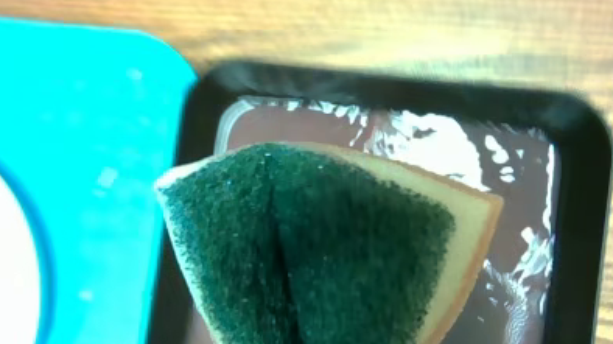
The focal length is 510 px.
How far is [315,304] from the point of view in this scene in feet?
0.277

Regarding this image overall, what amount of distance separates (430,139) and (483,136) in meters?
0.025

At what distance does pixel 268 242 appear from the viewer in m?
0.087

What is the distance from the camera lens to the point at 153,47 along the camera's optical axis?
270mm

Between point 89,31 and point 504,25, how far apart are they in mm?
216

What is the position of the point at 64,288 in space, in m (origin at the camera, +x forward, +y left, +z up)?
(0.265, 0.129, -0.062)

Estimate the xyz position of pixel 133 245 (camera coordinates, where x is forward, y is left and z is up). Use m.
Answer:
(0.263, 0.091, -0.039)

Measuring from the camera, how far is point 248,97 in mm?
264

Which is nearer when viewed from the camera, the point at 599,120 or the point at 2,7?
the point at 599,120

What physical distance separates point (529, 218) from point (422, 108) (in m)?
0.073

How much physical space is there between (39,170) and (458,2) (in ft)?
0.788

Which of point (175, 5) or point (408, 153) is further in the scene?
point (175, 5)

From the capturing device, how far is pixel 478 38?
0.258 metres

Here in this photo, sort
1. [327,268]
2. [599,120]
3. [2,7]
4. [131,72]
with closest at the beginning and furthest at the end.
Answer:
[327,268]
[599,120]
[131,72]
[2,7]

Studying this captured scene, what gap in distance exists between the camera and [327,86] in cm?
24.6

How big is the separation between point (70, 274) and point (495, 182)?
223 mm

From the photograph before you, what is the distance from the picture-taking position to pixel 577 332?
0.204m

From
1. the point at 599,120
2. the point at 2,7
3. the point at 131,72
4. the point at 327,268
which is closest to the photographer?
the point at 327,268

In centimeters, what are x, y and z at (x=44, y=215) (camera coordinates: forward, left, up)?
(27.3, 14.3, -2.4)

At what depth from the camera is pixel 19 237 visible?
269 mm

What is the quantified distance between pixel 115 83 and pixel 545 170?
22.6 centimetres

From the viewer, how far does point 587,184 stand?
216 mm

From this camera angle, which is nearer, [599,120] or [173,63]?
[599,120]
